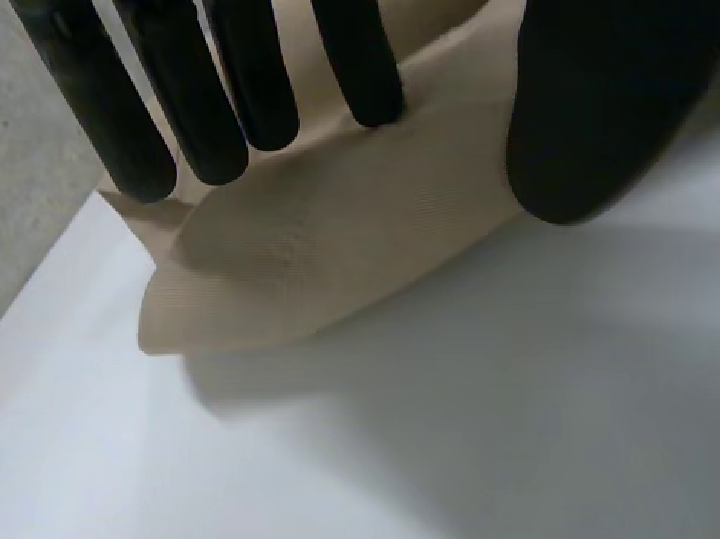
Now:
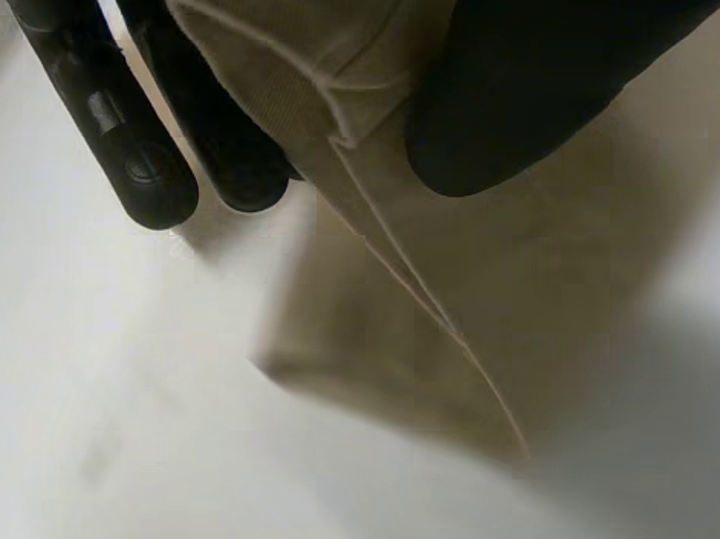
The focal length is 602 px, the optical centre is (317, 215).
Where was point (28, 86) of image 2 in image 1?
[91, 268]
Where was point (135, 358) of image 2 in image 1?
out of view
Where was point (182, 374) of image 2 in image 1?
out of view
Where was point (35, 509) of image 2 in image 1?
out of view
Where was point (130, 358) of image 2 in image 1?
out of view
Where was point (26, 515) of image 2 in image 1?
out of view
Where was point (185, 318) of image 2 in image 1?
out of view
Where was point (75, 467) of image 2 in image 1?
out of view
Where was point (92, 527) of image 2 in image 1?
out of view
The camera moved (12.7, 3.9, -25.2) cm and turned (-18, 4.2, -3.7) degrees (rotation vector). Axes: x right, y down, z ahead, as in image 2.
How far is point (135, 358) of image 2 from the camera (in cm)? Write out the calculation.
Match in image 1: out of view, so can't triangulate
Depth ≈ 31.5 cm
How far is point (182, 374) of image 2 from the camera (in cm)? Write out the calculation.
Match in image 1: out of view, so can't triangulate
Depth ≈ 28.7 cm
